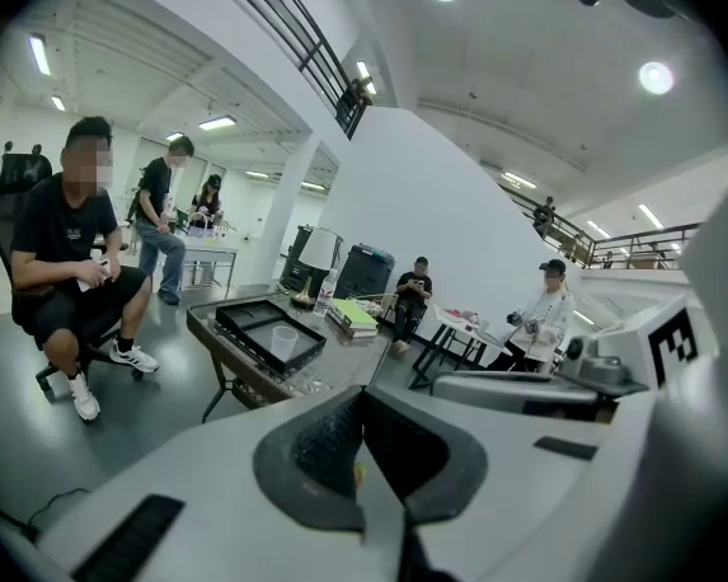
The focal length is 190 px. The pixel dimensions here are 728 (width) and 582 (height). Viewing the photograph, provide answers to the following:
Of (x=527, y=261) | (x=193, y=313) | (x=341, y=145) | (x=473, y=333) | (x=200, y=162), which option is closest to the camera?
(x=193, y=313)

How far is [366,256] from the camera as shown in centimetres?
227.6

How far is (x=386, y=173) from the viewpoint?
282.5 cm

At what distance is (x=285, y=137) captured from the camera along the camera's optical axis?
2.79 meters

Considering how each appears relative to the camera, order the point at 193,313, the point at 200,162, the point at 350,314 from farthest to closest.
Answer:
1. the point at 200,162
2. the point at 350,314
3. the point at 193,313

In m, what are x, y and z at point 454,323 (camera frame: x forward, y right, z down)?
(1.505, 0.749, 0.267)

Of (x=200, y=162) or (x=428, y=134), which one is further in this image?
(x=200, y=162)

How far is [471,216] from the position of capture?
255.0cm

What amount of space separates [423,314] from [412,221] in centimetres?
139.2

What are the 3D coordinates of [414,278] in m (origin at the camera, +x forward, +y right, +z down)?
(2.661, 0.716, -0.171)

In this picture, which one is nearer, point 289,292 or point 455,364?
point 289,292

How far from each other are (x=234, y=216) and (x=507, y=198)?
22.209 ft

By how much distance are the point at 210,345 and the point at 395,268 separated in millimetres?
2673

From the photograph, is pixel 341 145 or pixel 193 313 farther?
pixel 341 145

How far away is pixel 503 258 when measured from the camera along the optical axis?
2.48m

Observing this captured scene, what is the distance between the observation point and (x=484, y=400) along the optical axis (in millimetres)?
96

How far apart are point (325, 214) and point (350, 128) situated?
1.71m

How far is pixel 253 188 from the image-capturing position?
4.94 metres

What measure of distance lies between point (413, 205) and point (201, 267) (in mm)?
3032

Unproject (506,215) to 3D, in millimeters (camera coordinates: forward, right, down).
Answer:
(2410, 2126, -1129)

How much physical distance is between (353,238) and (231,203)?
4732 millimetres

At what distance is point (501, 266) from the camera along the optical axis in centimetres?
249.9

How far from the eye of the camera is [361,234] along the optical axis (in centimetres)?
300.2
